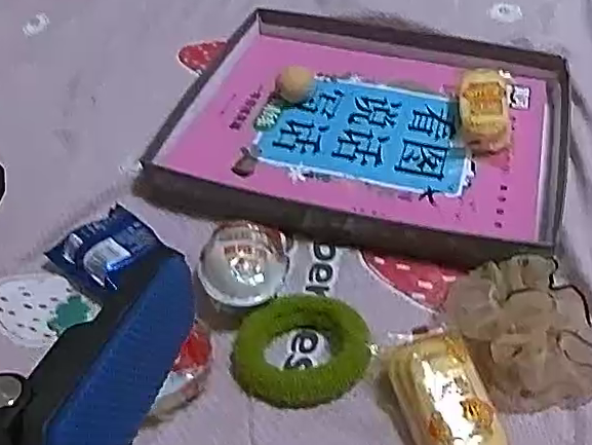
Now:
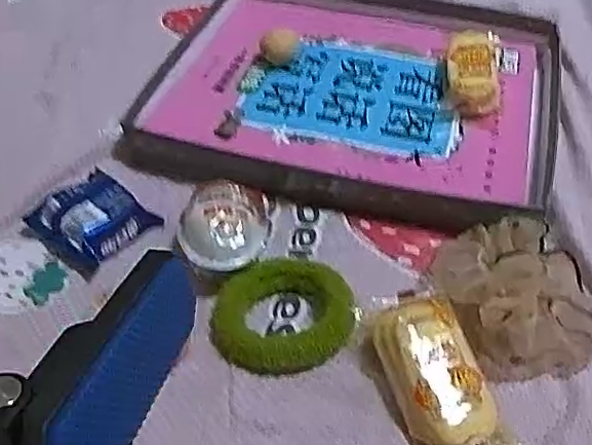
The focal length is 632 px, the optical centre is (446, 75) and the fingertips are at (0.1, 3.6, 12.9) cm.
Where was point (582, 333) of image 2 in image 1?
[589, 366]
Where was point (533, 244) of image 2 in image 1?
[542, 280]
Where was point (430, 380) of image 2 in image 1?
[444, 413]
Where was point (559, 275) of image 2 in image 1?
[568, 310]
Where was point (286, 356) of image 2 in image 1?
[305, 389]
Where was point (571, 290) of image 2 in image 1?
[580, 324]
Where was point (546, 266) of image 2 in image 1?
[555, 302]
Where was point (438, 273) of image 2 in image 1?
[451, 310]
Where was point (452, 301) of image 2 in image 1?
[465, 337]
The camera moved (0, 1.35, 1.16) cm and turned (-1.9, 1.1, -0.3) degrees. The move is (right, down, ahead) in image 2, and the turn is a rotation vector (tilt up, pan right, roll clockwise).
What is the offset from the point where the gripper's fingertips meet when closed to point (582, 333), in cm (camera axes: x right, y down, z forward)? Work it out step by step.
In image 1: (589, 366)
Lens distortion: too large to triangulate
Estimated depth ≈ 31.7 cm
Right of the camera ≈ 7.4 cm
Down from the camera ≈ 14.0 cm
From the fingertips = (right, down, depth) - fingertips = (7.4, 14.0, 31.7) - (0.1, 3.6, 12.9) = (7.3, 10.4, 18.8) cm
Would the fingertips close on that exact spot? no
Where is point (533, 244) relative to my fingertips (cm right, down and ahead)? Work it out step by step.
In image 1: (542, 280)
Lens distortion: too large to triangulate
Estimated depth ≈ 35.1 cm
Right of the camera ≈ 5.0 cm
Down from the camera ≈ 9.7 cm
From the fingertips = (right, down, depth) - fingertips = (5.0, 9.7, 35.1) - (0.1, 3.6, 12.9) = (4.9, 6.1, 22.2) cm
Would the fingertips close on that exact spot? no
